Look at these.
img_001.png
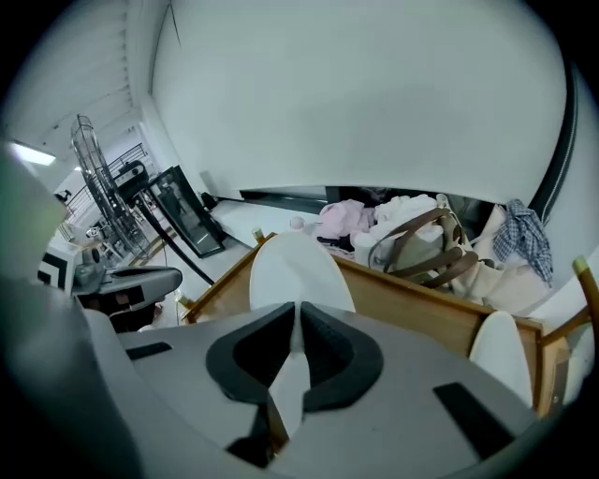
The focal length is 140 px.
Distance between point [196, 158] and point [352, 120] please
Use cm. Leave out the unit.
147.0
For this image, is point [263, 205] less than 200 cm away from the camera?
Yes.
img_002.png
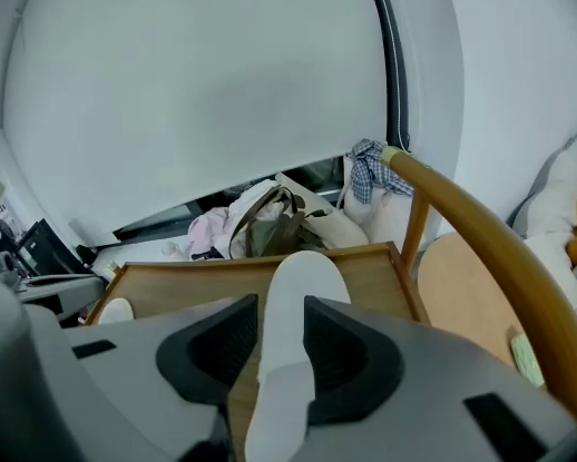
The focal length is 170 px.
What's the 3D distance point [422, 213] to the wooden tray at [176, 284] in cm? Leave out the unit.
40.2
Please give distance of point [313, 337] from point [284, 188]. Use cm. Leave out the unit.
46.4
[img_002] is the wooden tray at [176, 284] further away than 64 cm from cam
No.
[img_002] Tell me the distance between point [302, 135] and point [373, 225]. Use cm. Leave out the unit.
37.7
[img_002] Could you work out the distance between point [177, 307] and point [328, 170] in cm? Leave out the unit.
83.8
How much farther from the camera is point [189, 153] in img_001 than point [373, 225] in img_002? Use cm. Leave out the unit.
65.1
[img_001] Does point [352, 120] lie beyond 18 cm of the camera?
Yes.
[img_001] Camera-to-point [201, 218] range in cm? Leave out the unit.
141.4
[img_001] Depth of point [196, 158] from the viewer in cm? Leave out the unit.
112.3
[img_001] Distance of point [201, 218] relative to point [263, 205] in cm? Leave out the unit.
82.8
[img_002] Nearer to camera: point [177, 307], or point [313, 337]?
point [313, 337]
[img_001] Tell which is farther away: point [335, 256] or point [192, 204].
point [192, 204]
